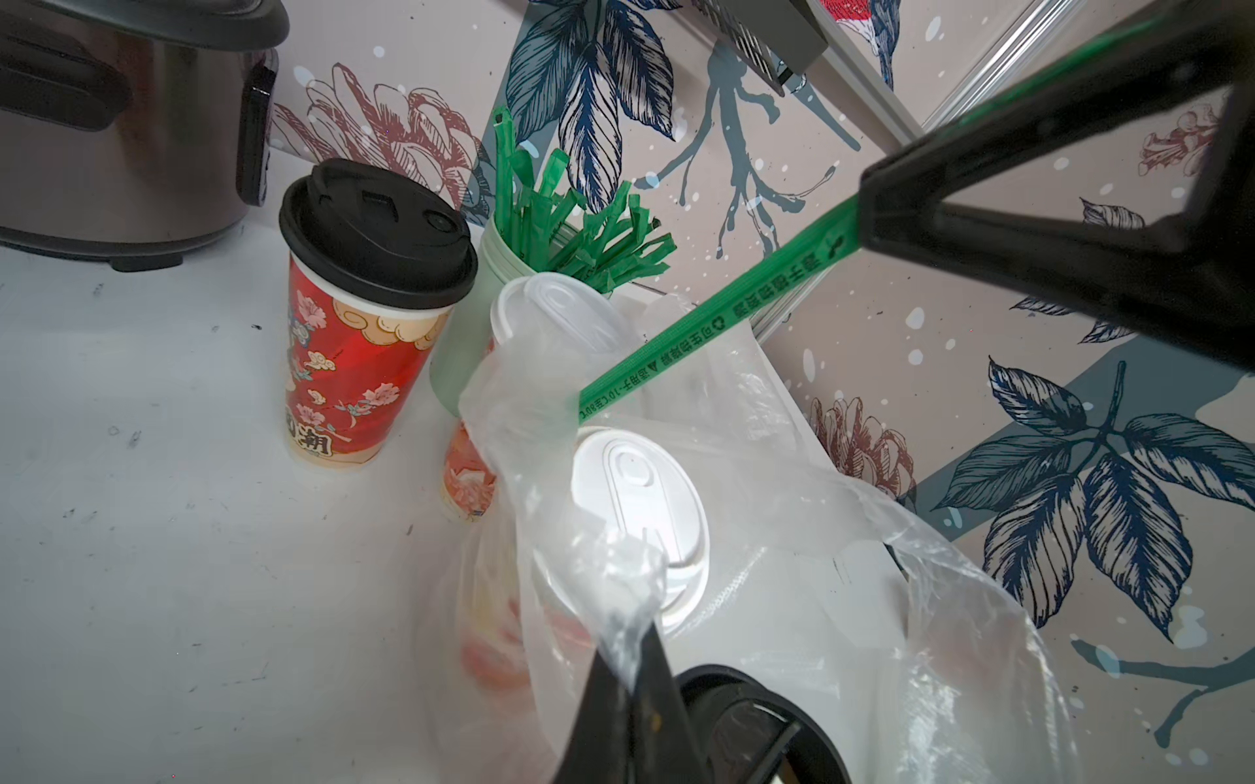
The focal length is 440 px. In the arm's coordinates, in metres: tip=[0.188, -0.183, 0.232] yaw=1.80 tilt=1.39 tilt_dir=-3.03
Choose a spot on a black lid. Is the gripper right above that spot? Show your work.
Black lid: pixel (368, 227)
Going straight down, the gripper lands: below the image
Offset right in the image ≈ -0.110 m
Offset up in the image ≈ 0.152 m
Image right, in the arm's axes = (cos(yaw), sin(yaw)) = (cos(1.80), sin(1.80)) = (-0.227, 0.974)
Image up, in the arm's axes = (-sin(yaw), cos(yaw)) = (-0.974, -0.227)
Move = offset right × image right + offset up × image up = -0.110 × (-0.227, 0.974) + 0.152 × (-0.974, -0.227) = (-0.123, -0.142) m
Goal = tip + move = (0.188, -0.183) + (-0.123, -0.142) = (0.065, -0.325) m
Length of the move = √((-0.123)² + (-0.142)²) = 0.188 m
Lined up (within 0.02 m)? 0.188 ≥ 0.02, so no
